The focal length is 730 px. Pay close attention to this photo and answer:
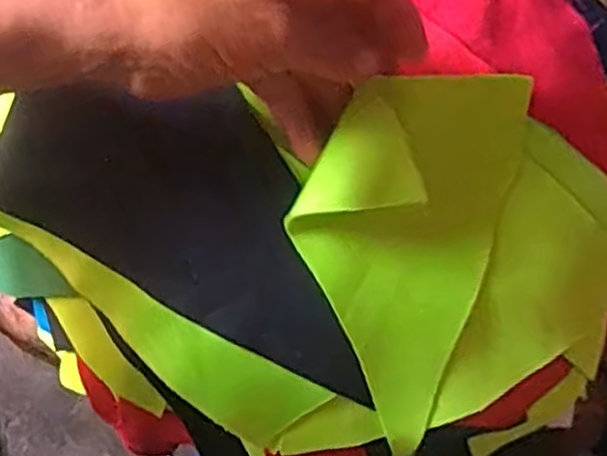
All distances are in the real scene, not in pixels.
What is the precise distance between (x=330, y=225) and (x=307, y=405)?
8.0cm

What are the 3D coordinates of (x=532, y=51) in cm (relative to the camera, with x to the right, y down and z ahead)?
(11.1, -8.8, 37.7)

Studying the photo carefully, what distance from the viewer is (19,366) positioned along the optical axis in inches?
30.65

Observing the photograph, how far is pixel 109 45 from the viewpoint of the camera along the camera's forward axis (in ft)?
0.850

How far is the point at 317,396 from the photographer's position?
13.53 inches

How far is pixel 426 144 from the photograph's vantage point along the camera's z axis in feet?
1.109

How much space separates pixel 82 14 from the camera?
25.2cm

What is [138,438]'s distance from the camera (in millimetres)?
385

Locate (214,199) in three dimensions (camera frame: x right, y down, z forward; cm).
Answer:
(-4.3, -1.4, 34.9)

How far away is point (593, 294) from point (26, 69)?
0.907ft

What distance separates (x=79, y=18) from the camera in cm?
25.3

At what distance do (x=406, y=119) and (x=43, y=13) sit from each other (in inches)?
6.46

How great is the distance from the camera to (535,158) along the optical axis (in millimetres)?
356

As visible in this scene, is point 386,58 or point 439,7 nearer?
point 386,58

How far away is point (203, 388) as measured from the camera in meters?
0.336

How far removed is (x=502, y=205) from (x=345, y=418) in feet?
0.388

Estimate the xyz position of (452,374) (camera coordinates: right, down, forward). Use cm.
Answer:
(6.3, 6.2, 35.3)

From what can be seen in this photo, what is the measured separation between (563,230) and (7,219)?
0.267 m

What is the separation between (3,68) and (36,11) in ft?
0.124
